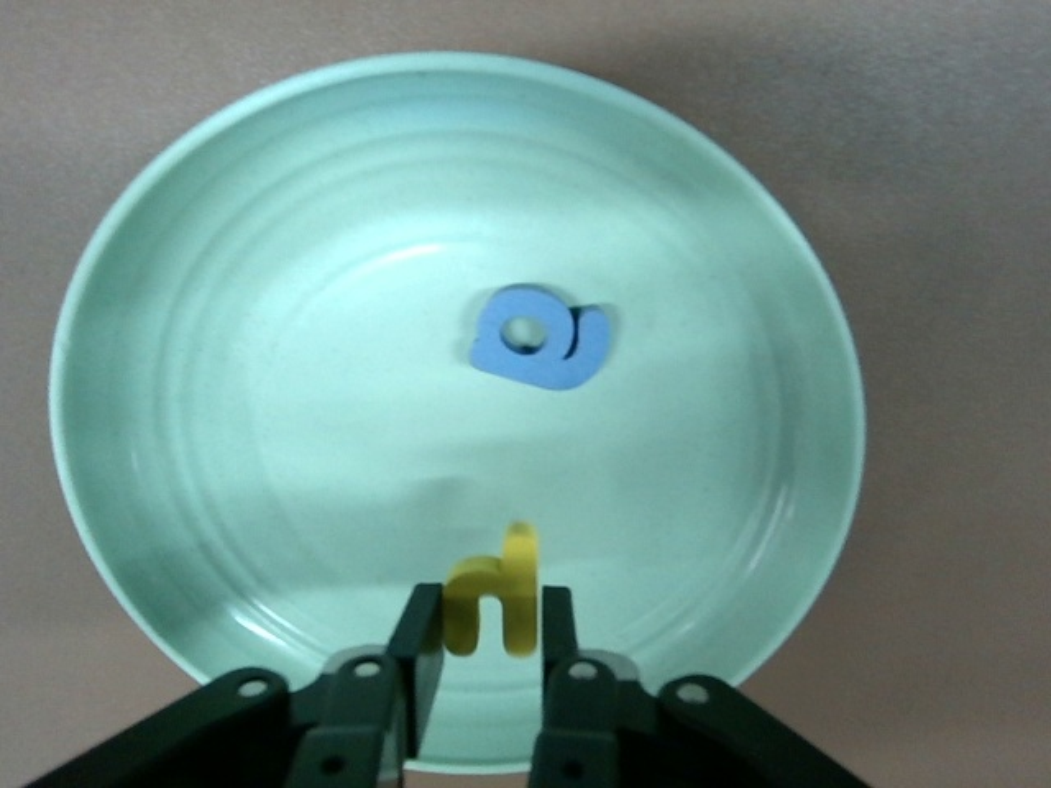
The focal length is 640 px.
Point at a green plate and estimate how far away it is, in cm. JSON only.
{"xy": [148, 493], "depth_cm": 17.2}
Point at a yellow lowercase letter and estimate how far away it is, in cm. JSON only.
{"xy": [521, 591], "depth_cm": 15.3}
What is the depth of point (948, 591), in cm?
20.8
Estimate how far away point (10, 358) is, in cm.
17.4
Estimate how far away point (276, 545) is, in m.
0.19
